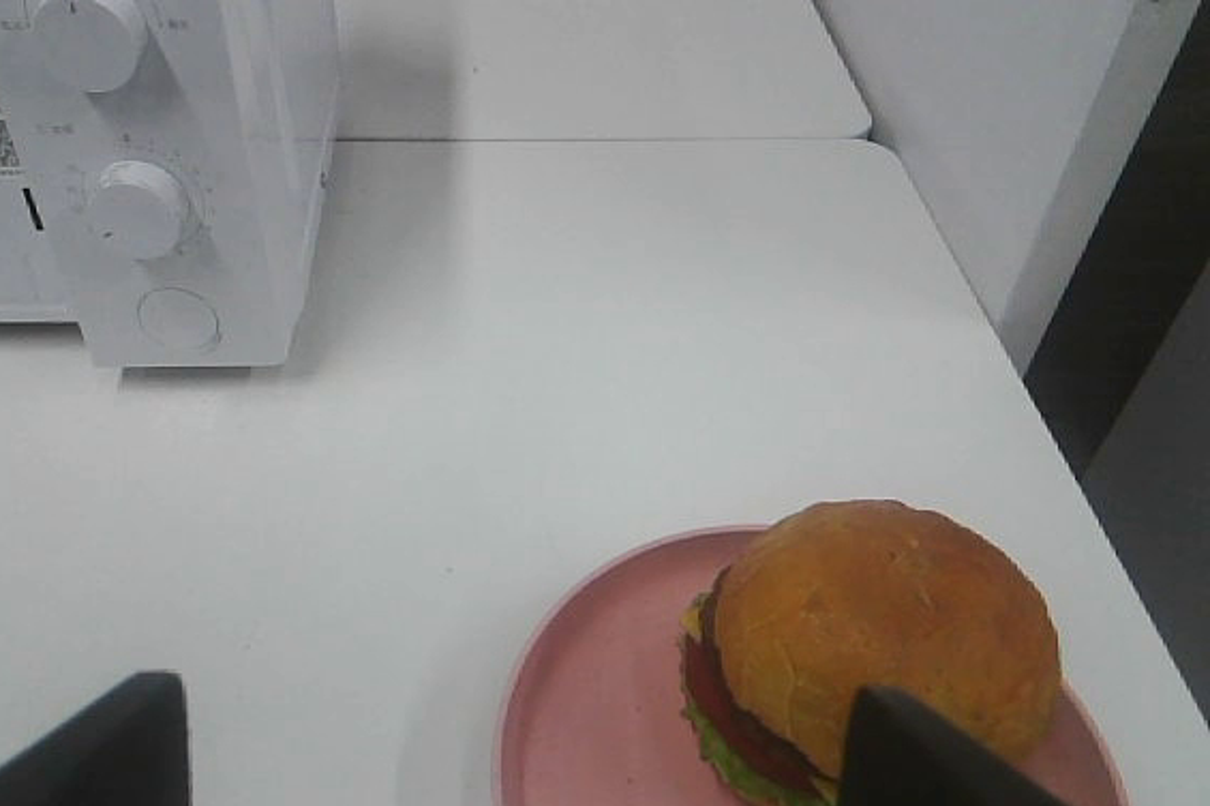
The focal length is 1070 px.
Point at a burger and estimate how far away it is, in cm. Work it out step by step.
Pixel: (866, 654)
Endpoints: (696, 735), (1031, 581)
Size in the image = sqrt((1031 - 696)^2 + (735 - 581)^2) = 369 px
True size: about 11.6 cm
Depth = focal length * true size / size in the image = 1070 * 11.6 / 369 = 33.6 cm
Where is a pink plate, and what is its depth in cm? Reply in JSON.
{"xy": [611, 772], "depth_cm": 37.5}
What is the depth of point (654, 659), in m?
0.406
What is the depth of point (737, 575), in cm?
35.0
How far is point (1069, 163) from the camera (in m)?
0.513
